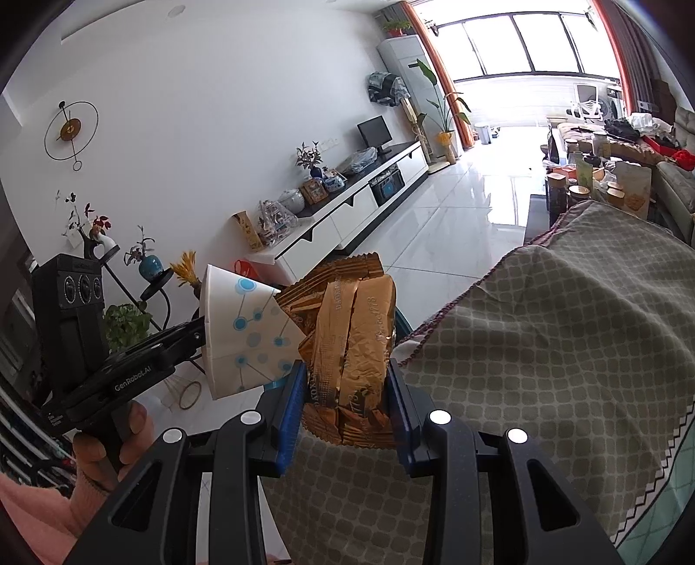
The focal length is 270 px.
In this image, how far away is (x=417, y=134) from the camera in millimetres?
2534

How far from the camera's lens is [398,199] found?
7.341 ft

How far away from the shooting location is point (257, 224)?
1718 millimetres

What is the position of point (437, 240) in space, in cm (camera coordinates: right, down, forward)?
(61.3, -38.3, 163.5)

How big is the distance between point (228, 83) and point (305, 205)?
3.811 feet

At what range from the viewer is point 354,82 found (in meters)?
2.079

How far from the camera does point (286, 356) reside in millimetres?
185

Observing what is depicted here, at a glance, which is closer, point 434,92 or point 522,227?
point 522,227

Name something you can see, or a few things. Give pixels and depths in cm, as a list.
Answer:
- grey patterned cloth (544, 348): 14.6 cm
- crumpled gold snack wrapper (352, 340): 11.9 cm

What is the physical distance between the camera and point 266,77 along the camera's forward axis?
1.491 metres

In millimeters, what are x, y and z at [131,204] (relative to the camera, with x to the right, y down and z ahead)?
(-1247, -562, 1127)

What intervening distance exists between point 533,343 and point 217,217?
1.779 meters

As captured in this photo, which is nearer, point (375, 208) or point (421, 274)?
point (421, 274)

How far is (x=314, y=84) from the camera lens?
1790 millimetres

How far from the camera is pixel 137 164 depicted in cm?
109.0

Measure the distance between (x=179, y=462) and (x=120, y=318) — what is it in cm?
152.8

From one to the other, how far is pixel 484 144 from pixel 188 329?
396.6cm

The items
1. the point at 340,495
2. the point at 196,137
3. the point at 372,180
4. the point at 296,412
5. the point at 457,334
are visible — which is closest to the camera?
the point at 296,412
